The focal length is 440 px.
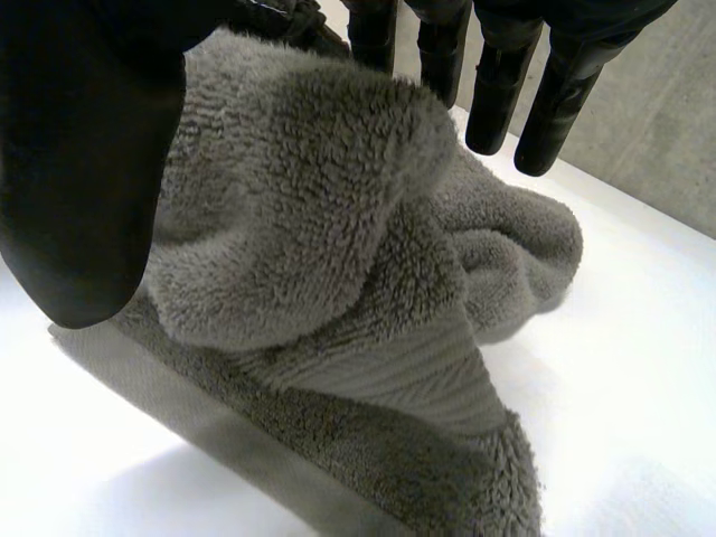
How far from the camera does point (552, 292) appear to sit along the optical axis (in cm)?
29.9

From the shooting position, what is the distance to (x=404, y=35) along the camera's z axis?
3.155 feet

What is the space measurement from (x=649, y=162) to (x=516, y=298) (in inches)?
22.03

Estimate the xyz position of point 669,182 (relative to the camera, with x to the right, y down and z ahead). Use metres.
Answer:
(0.468, -0.121, 0.647)

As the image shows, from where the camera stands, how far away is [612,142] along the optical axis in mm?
695

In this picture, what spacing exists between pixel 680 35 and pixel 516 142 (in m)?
0.259

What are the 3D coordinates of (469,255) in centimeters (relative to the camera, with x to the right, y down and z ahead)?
(6.9, -0.5, 26.4)

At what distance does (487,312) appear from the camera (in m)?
0.253

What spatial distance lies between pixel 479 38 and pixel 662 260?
54.3 centimetres

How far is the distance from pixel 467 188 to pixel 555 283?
9.6 cm

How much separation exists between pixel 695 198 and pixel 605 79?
0.738 ft

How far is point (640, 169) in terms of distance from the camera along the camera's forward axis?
2.206ft

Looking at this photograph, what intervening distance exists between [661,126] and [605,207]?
0.530 ft

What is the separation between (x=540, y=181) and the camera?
0.627 m

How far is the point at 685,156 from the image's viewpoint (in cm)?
62.8

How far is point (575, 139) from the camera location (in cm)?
73.4

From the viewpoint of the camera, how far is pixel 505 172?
0.627 m

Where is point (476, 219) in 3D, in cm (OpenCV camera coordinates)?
(7.4, -2.7, 26.8)
